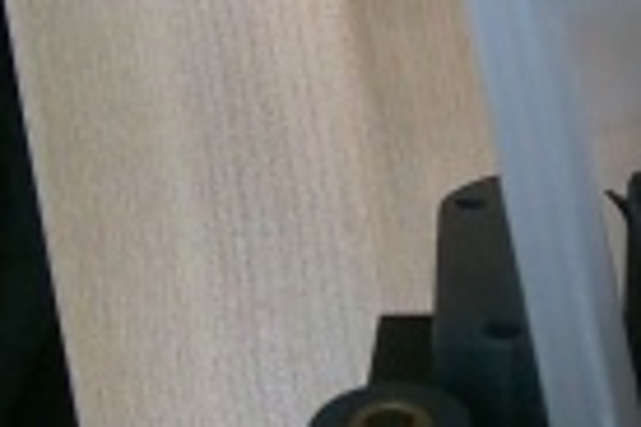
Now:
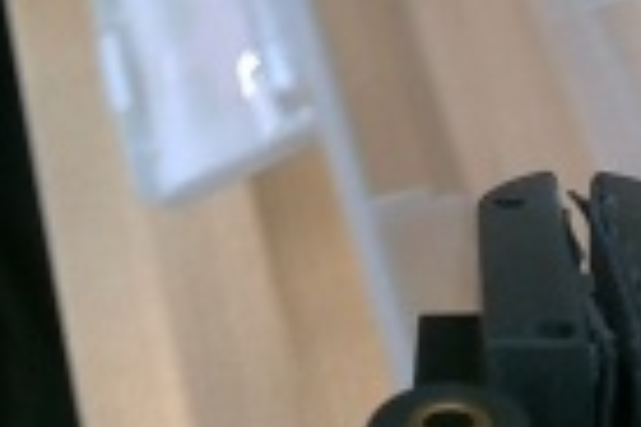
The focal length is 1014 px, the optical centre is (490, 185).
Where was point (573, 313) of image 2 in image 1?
on the gripper
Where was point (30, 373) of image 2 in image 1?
[13, 116]
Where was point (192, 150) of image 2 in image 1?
out of view
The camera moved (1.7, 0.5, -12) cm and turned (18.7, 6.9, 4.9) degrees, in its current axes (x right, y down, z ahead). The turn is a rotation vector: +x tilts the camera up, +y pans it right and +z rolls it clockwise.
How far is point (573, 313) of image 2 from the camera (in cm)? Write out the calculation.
Same point in image 1: it moves with the camera, so can't triangulate
Estimated depth ≈ 8.1 cm
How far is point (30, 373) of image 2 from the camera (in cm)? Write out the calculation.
Same point in image 1: (13, 116)
Lens distortion: small
Without the rotation = (13, 116) rotated by (-18.7, -6.9, -4.9) degrees = (-160, 513)
Parallax in x = -160 − 30 = -190 px
Pixels from centre = -160 − 490 = -650 px
Depth = (focal length × move right − pixels from centre × move ahead) ÷ parallax = (1014 × 1.7 − (-650) × (-12)) ÷ (-190) = (1723.8 − 7800) ÷ (-190) = -6076.2 ÷ (-190) = 32.0 cm
